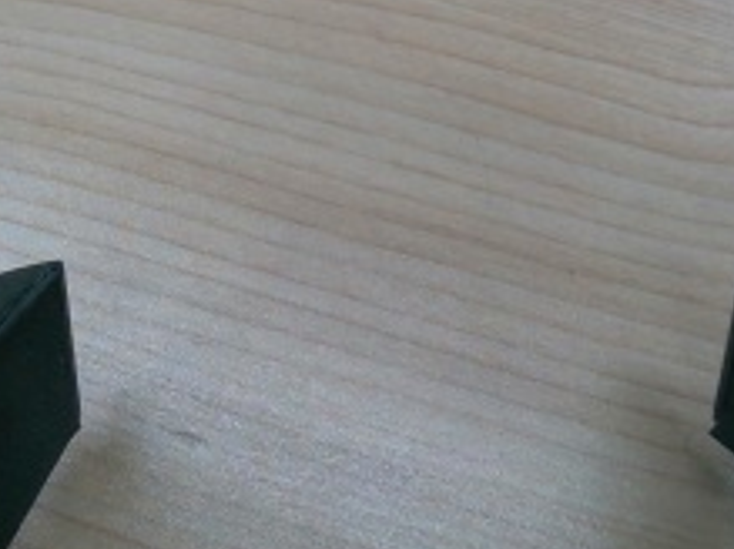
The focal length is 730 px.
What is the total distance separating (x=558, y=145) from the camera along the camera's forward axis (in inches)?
5.08

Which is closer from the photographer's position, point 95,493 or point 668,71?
point 95,493

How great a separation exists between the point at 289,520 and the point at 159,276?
0.139ft

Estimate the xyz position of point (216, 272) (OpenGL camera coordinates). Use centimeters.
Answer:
(-2.4, 0.0, -11.4)

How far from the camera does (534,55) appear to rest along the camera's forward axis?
5.49 inches

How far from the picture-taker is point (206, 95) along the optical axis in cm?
13.1

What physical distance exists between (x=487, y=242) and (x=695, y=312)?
0.110 ft

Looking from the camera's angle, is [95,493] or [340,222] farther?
[340,222]

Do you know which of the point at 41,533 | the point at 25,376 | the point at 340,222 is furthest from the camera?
the point at 340,222

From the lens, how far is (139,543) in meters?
0.096

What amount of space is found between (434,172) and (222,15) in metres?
0.055

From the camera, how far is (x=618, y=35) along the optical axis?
143 millimetres

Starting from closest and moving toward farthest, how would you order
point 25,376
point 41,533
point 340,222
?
1. point 25,376
2. point 41,533
3. point 340,222

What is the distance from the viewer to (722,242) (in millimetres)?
121

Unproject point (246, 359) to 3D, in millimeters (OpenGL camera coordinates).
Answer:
(-18, -13, -108)

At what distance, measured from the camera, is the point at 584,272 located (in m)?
0.117

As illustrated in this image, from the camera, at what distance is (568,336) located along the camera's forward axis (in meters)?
0.112

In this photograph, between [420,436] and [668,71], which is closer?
[420,436]

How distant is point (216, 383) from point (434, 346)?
33 mm

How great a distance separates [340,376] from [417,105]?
54 millimetres

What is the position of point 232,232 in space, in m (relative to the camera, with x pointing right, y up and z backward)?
(-0.022, 0.007, -0.118)

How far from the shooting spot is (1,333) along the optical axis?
0.224 ft

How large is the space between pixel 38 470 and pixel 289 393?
3.8cm
